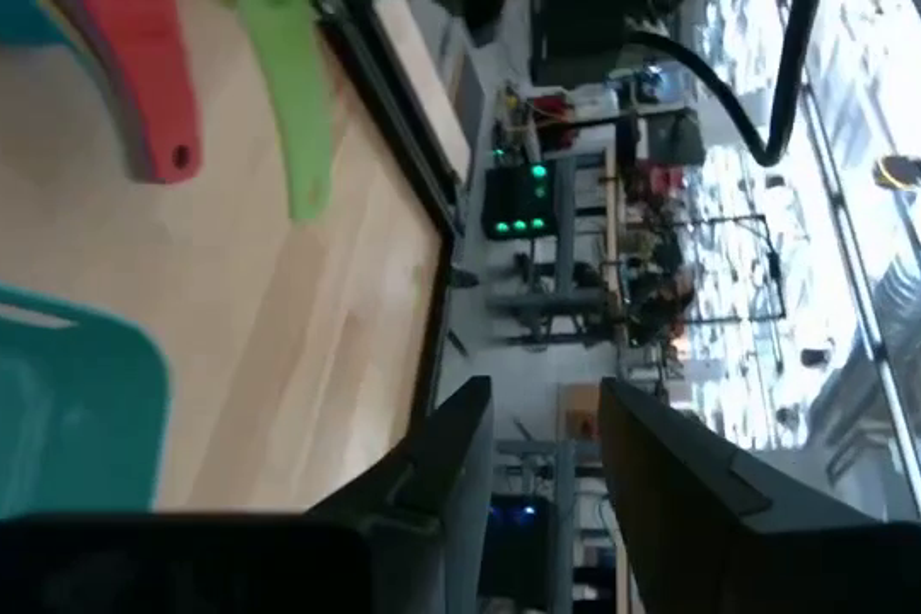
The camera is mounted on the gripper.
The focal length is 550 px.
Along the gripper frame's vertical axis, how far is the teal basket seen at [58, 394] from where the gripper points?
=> Down by 62 millimetres.
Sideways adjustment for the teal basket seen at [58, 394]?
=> Left by 196 millimetres.
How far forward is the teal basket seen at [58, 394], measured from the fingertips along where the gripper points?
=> About 107 millimetres.
